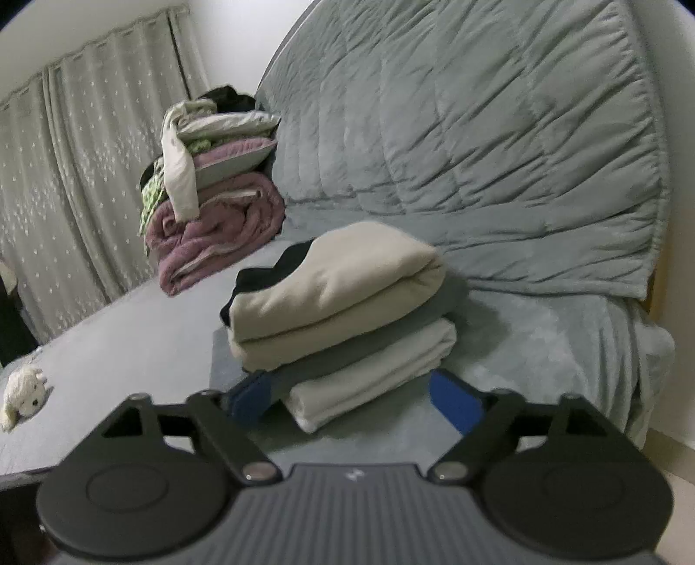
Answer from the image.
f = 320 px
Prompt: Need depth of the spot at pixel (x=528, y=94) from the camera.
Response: around 25.1 cm

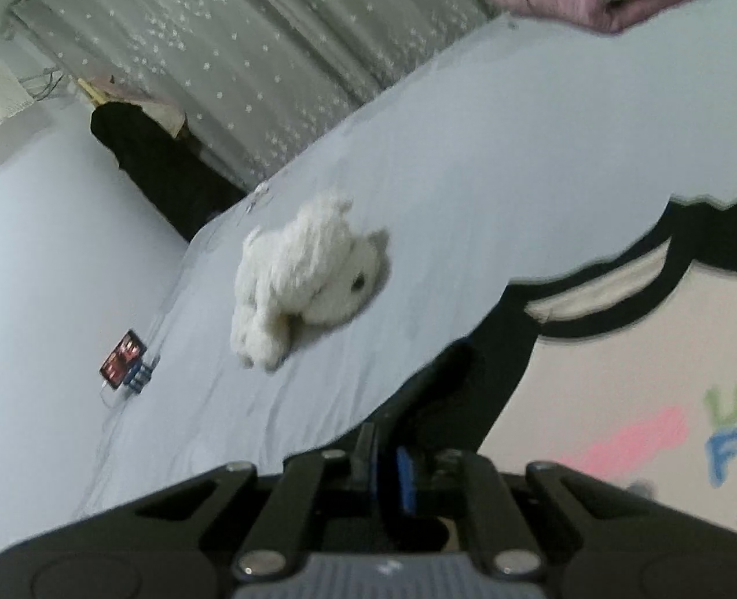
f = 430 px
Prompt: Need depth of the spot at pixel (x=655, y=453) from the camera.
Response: around 18.4 cm

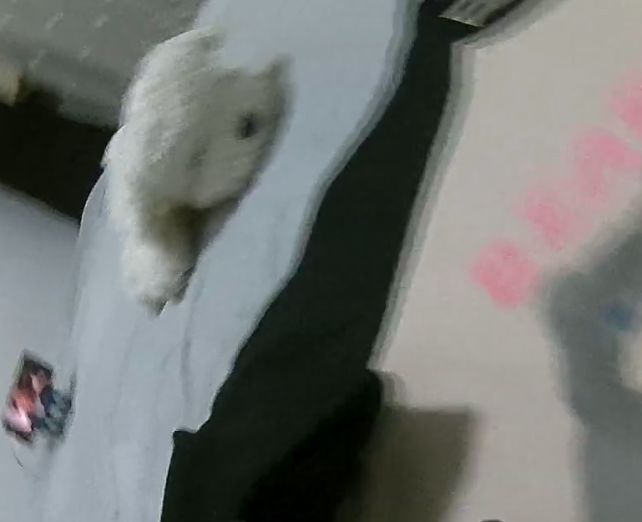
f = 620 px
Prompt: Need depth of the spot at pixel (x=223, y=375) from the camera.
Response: around 38.9 cm

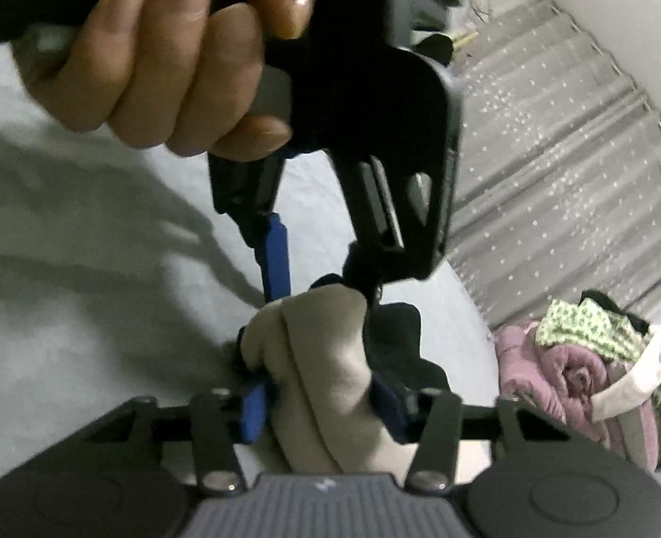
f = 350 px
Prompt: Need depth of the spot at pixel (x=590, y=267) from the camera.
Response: around 200.2 cm

